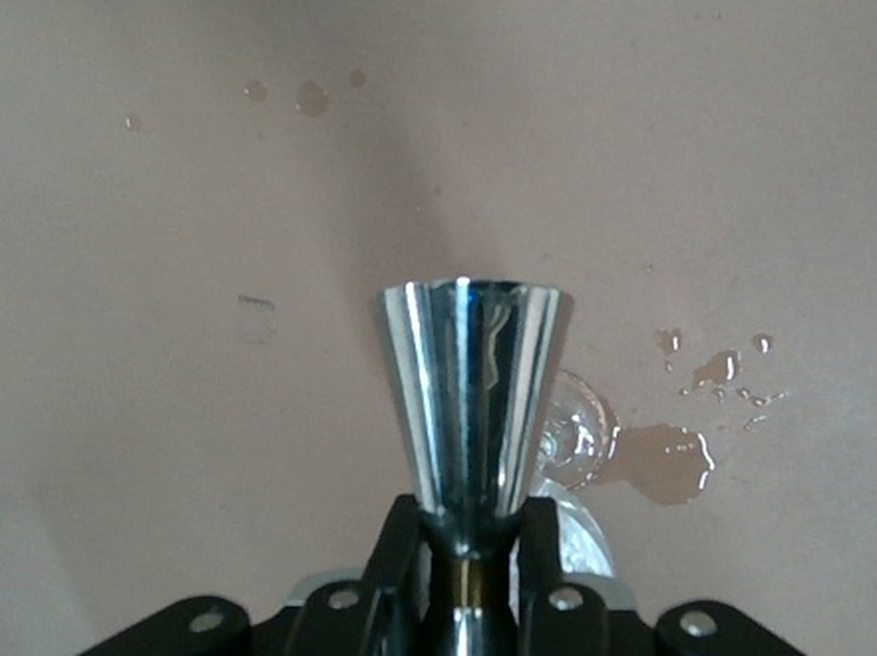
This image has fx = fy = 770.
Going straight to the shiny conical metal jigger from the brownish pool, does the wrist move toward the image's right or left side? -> Left.
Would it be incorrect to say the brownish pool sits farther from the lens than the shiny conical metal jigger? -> No.
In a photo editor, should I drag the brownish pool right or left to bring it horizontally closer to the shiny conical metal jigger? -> Left.
